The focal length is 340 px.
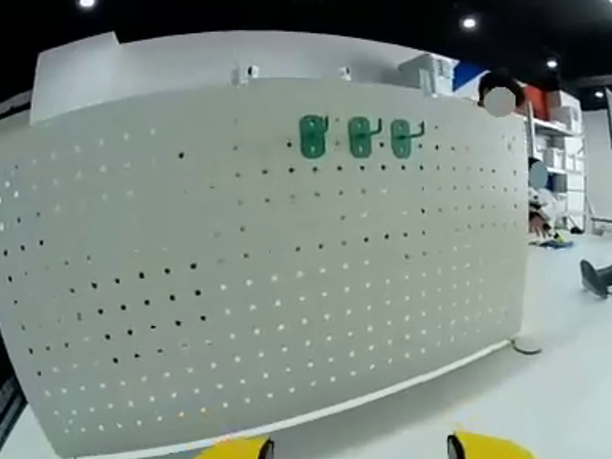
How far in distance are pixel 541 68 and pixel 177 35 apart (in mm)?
4256

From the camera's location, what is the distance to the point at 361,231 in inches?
13.86

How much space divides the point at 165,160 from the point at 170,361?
0.631 ft

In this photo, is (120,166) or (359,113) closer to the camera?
(120,166)

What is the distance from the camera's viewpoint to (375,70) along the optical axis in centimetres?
299.5

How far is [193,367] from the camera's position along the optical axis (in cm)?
30.6

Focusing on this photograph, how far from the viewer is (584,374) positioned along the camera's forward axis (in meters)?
0.316

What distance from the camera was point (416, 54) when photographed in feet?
10.305

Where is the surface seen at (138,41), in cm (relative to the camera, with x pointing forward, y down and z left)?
(227.5, -164.2, 147.1)

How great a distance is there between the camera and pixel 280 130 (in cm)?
31.7

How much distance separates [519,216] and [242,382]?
0.449 meters

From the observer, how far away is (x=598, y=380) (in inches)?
11.46

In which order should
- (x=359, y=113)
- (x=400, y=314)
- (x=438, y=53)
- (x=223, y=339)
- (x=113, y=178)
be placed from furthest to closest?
(x=438, y=53), (x=400, y=314), (x=359, y=113), (x=223, y=339), (x=113, y=178)

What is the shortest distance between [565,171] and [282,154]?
4.364 metres

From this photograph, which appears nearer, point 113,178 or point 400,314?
point 113,178

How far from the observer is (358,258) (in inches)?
13.93

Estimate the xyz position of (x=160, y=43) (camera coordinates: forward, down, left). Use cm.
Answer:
(234.7, -161.6, 127.8)
